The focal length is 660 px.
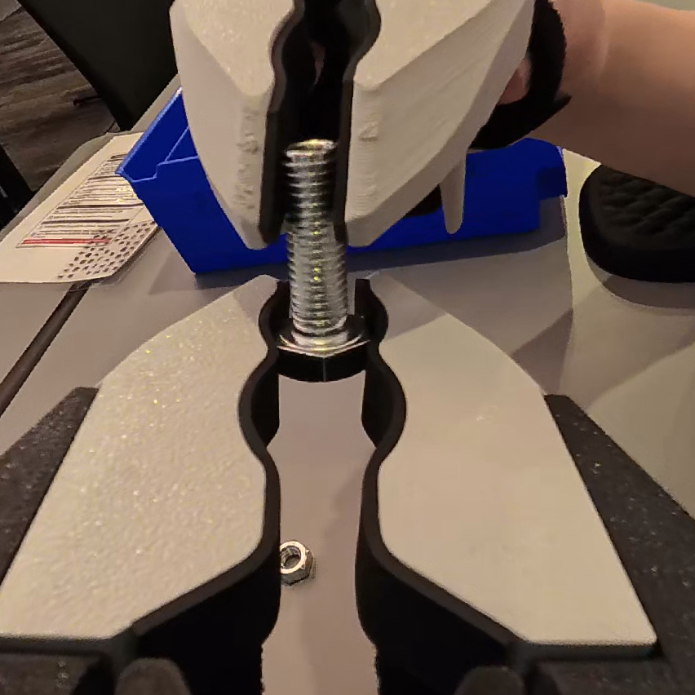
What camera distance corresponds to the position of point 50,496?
0.077 m

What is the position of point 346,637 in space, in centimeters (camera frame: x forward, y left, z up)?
(28.1, 0.2, -12.0)

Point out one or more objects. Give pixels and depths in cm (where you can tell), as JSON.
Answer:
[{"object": "printed sheet", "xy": [80, 219], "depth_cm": 65.0}, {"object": "silver threaded bolt", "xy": [312, 244], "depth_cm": 10.4}, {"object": "small loose nut", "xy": [296, 562]}, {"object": "blue bin", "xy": [181, 219], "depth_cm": 47.0}]

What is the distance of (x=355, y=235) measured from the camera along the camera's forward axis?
9.7 cm

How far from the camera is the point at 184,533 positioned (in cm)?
7.4

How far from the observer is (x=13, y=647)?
63 mm

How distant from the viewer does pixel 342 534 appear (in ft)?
1.040

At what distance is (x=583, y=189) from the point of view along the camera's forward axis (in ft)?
1.435

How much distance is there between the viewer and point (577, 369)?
35.1 cm

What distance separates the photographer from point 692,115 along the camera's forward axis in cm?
27.5

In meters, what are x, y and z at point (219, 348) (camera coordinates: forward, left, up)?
(0.103, 0.021, 0.000)
